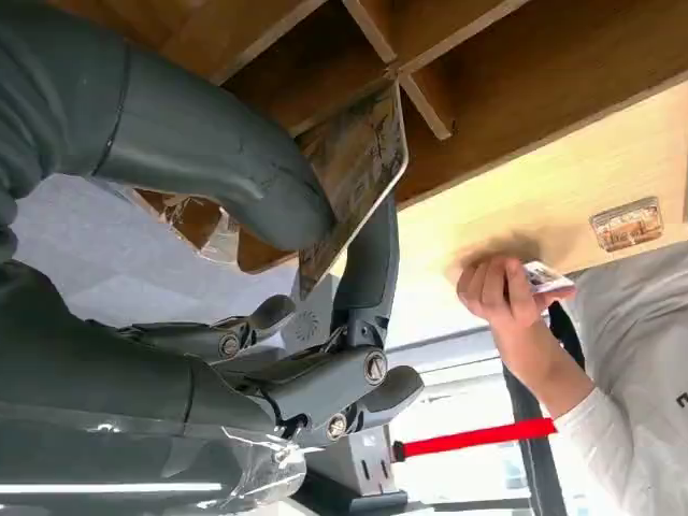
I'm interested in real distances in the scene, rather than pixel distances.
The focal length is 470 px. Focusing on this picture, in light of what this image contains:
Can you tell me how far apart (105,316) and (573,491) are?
3153 mm

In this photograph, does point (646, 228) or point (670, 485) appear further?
point (670, 485)

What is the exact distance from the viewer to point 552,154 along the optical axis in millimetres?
343

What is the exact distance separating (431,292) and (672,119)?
32.8cm

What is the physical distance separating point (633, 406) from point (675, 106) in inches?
23.26

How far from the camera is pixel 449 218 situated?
1.386ft

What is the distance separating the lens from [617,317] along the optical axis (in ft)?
2.639

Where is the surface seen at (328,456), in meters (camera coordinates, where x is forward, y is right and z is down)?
(1.177, -0.040, 0.505)

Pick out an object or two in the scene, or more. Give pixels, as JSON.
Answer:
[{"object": "card", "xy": [356, 177]}]

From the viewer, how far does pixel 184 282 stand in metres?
2.280

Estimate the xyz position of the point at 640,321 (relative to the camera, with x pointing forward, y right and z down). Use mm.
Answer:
(780, 498, 108)

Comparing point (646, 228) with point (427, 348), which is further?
point (427, 348)

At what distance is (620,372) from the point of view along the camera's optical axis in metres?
0.774

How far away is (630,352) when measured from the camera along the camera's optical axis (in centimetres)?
77.1

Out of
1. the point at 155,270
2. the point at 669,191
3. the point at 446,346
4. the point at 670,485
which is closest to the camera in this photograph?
the point at 669,191

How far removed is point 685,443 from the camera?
677mm

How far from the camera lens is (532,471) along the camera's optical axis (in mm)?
3015

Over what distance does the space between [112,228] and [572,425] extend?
1697 millimetres
